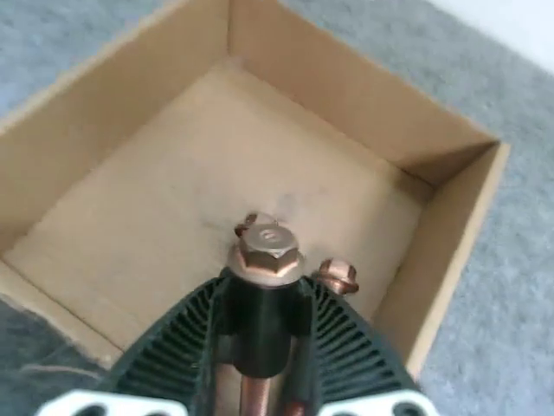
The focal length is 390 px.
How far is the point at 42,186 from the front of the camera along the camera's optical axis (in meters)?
0.155

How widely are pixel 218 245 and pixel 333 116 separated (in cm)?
9.4

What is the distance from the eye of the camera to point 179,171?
0.189 m

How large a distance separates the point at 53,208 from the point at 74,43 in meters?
0.102

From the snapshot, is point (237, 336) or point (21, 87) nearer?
point (237, 336)

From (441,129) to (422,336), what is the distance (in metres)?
0.099

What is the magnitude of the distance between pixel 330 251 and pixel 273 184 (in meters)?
0.044

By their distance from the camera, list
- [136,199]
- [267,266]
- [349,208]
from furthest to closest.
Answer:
[349,208], [136,199], [267,266]

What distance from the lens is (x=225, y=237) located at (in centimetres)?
18.0

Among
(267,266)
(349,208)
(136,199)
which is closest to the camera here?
(267,266)

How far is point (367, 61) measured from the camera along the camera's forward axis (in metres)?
0.176

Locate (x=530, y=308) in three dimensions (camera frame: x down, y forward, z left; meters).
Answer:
(0.050, 0.197, -0.122)

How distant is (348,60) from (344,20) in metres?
0.104

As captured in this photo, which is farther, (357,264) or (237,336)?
(357,264)

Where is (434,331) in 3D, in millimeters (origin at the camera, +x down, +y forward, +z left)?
(40, 128, -48)

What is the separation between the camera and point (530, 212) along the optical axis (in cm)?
22.3

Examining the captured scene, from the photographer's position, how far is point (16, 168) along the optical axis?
0.138m

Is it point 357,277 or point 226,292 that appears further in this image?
point 357,277

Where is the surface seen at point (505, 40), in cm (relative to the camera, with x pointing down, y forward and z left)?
(-12.3, 28.7, -16.0)

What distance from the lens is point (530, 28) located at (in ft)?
0.893

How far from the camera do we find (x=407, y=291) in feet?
0.517

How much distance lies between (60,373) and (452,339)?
0.543 feet

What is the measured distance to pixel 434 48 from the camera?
0.271 metres
